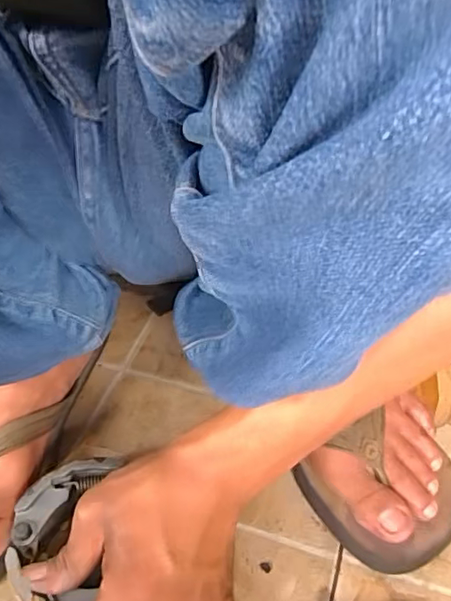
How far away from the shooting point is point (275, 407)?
26.9 cm

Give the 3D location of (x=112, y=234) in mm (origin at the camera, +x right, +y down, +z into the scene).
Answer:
(-72, -40, 339)

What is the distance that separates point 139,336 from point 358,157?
0.414m

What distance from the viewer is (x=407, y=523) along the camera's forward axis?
1.080 feet

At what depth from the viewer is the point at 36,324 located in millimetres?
312

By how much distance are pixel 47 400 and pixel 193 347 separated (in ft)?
0.428

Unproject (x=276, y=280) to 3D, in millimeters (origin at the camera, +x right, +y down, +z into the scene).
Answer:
(14, -5, 159)

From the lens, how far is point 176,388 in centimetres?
43.5

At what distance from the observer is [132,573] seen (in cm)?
25.4

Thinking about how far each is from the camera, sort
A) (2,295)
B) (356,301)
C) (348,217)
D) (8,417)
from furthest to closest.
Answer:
(8,417) > (2,295) > (356,301) > (348,217)

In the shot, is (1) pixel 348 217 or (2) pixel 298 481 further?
(2) pixel 298 481

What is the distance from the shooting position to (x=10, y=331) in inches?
11.15

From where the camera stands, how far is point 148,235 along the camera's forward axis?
318 millimetres

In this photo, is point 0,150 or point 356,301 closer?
point 356,301

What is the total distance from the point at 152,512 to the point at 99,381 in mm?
189

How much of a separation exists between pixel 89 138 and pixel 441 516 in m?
0.316

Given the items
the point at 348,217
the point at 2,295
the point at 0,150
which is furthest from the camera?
the point at 2,295

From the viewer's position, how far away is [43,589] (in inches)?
10.98

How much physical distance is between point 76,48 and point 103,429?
26.2 centimetres

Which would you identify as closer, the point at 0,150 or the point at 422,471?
the point at 0,150

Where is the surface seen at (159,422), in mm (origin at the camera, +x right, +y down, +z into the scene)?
(-53, 97, 411)

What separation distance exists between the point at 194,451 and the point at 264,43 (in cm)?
23.2

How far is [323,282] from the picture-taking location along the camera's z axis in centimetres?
13.5
